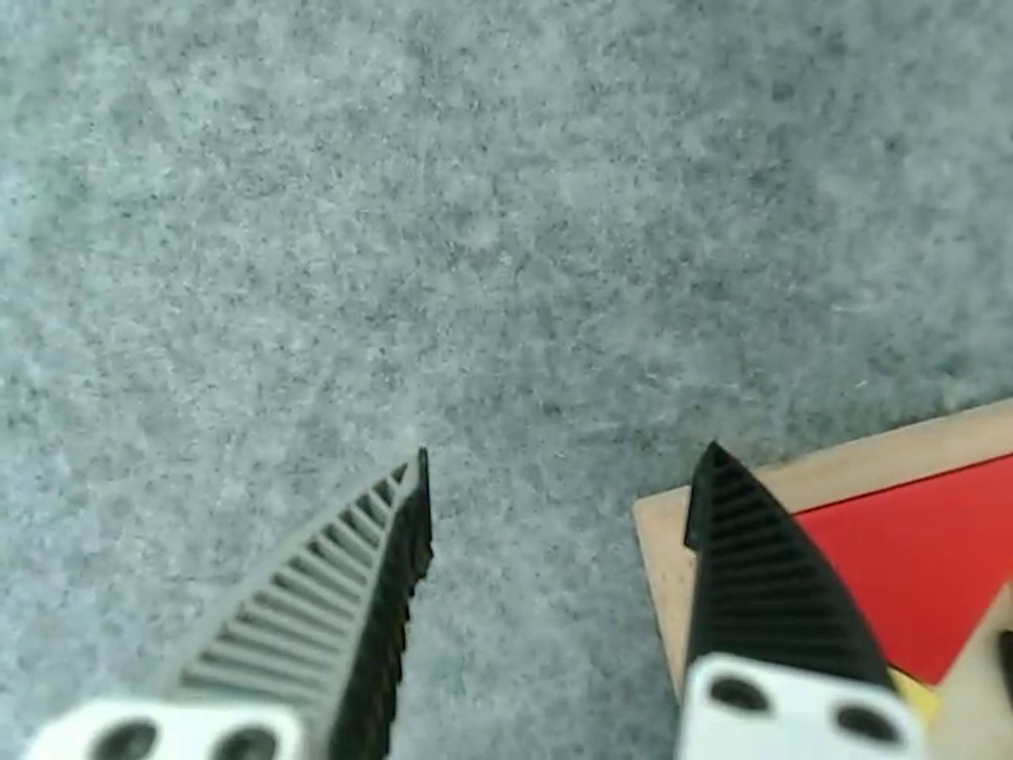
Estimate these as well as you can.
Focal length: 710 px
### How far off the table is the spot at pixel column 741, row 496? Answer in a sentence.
Relative to the table, the height of the spot at pixel column 741, row 496 is 5.3 cm.

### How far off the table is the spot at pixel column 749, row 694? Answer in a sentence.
The spot at pixel column 749, row 694 is 8.6 cm above the table.

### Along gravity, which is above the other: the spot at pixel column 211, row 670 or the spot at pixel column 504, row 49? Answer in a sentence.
Of the spot at pixel column 211, row 670 and the spot at pixel column 504, row 49, the spot at pixel column 211, row 670 is higher.

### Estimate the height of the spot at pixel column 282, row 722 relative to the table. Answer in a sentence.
Measured up from the table, the spot at pixel column 282, row 722 is at 8.8 cm.

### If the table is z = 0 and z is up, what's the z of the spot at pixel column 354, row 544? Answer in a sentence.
The spot at pixel column 354, row 544 is 5.8 cm above the table.

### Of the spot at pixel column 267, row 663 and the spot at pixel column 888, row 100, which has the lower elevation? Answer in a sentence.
Of the spot at pixel column 267, row 663 and the spot at pixel column 888, row 100, the spot at pixel column 888, row 100 is lower.

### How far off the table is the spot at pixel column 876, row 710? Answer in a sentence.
Relative to the table, the height of the spot at pixel column 876, row 710 is 8.9 cm.

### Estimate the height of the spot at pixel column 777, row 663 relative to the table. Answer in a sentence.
Relative to the table, the height of the spot at pixel column 777, row 663 is 8.3 cm.

